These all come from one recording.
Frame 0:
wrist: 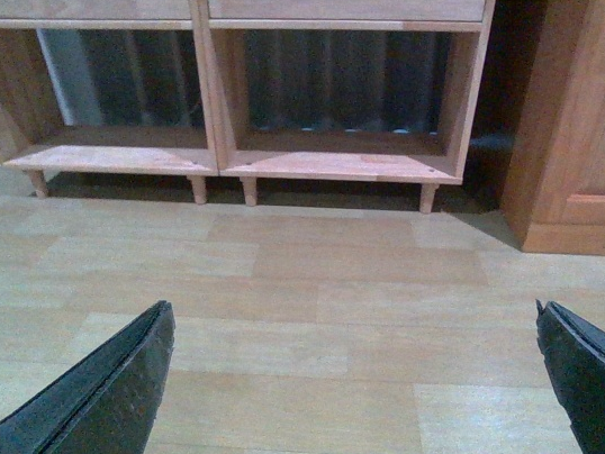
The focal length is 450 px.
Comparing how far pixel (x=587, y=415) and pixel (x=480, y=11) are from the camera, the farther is pixel (x=480, y=11).
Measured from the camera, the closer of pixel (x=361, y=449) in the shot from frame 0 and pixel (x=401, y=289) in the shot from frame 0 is pixel (x=361, y=449) in the shot from frame 0.
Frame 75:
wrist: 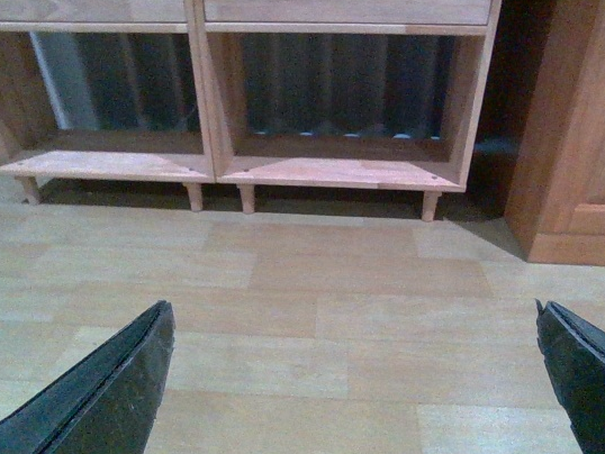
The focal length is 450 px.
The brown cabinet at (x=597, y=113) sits 80 cm from the camera.
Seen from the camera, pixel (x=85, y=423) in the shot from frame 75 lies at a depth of 7 cm.
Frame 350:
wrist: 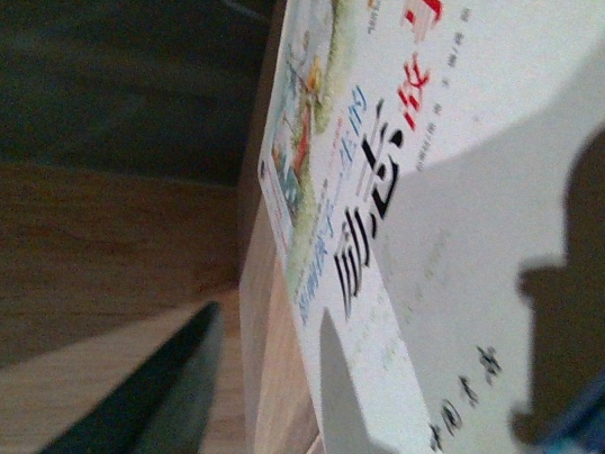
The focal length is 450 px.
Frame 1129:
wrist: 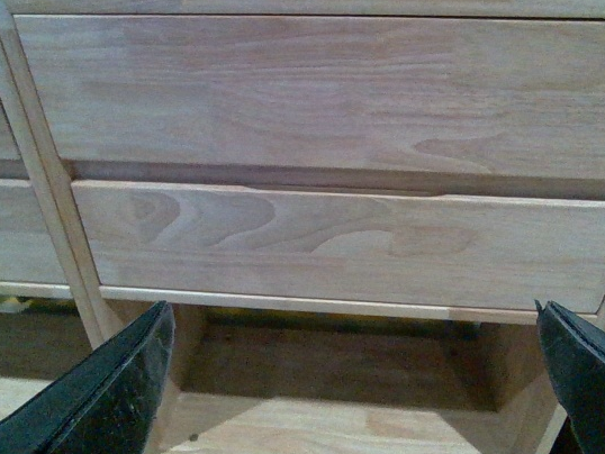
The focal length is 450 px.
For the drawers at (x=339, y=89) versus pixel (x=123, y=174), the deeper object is pixel (x=123, y=174).
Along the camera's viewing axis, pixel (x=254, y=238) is 47 cm out.
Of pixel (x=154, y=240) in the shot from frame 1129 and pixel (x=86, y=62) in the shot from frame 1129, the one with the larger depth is pixel (x=154, y=240) in the shot from frame 1129.
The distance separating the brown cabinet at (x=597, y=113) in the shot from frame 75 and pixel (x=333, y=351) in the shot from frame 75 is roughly 65 cm.
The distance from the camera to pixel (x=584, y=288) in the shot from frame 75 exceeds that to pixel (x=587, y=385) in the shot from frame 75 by 80 cm.
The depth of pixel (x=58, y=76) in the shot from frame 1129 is 40 cm.
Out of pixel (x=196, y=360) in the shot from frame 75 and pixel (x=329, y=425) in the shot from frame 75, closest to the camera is pixel (x=329, y=425) in the shot from frame 75.
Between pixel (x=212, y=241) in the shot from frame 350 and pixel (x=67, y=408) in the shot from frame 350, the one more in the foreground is pixel (x=67, y=408) in the shot from frame 350.
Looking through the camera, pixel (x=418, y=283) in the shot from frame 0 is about 91 cm away.
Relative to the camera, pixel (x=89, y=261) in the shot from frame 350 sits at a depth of 39 cm.
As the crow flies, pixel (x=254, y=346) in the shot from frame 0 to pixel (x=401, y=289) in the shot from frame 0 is 32 cm.
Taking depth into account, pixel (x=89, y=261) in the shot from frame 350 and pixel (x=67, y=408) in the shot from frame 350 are 13 cm apart.
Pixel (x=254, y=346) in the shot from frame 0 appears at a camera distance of 79 cm.
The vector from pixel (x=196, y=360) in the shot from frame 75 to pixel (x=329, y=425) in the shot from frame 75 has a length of 25 cm.
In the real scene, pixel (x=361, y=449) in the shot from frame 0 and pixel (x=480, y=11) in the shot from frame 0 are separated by 82 cm, point to point.
